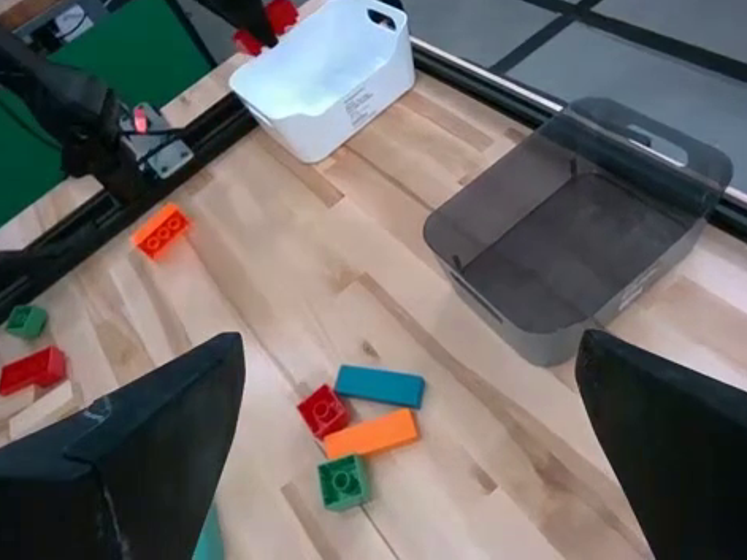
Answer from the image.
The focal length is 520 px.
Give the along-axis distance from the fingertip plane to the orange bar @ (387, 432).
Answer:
233 millimeters
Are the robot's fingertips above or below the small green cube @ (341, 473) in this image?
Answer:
above
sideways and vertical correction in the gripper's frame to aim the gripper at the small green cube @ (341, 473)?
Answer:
35 millimeters to the left, 219 millimeters down
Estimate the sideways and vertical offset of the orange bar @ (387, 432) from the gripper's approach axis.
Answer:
1 millimeter to the left, 198 millimeters down
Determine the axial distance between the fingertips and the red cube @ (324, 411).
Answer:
257 millimeters
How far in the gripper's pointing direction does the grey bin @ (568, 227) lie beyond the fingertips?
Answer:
348 millimeters
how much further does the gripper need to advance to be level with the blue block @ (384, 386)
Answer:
264 millimeters
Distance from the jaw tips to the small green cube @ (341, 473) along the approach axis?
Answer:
211 millimeters
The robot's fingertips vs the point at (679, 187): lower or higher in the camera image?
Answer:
lower
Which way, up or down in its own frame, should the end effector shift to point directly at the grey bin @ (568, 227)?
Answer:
down
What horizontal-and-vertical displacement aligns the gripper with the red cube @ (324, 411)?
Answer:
52 millimeters to the left, 197 millimeters down
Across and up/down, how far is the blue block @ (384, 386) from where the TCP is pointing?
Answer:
3 millimeters to the left, 177 millimeters down
